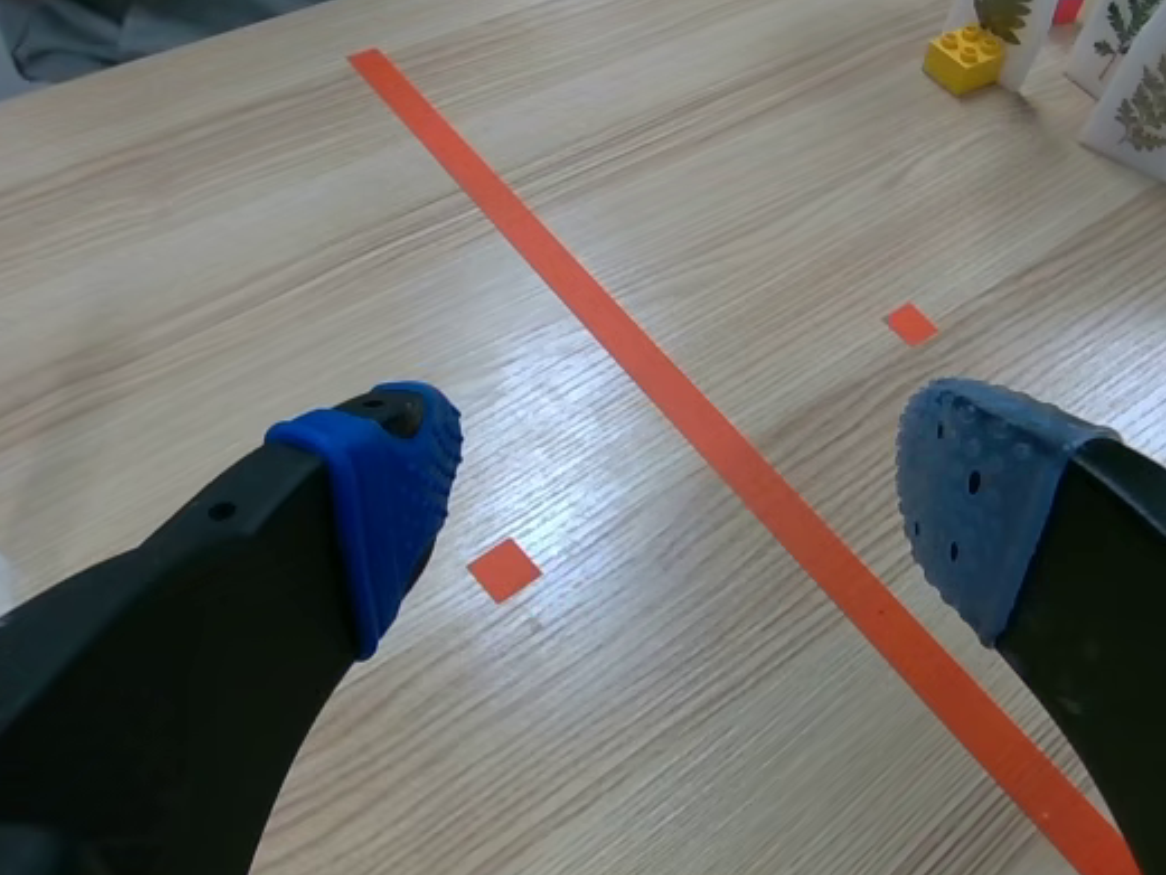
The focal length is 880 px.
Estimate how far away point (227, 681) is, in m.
0.085
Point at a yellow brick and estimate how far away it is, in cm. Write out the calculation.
Position in the image: (963, 59)
Edge pixels: (955, 32), (974, 89)
Size in pixels = √((974 - 955)² + (89 - 32)²) = 60 px
Real size ≈ 3.6 cm
Distance = focal length · real size / size in pixels = 880 · 3.6 / 60 = 52.8 cm
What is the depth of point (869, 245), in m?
0.440
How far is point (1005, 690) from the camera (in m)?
0.306
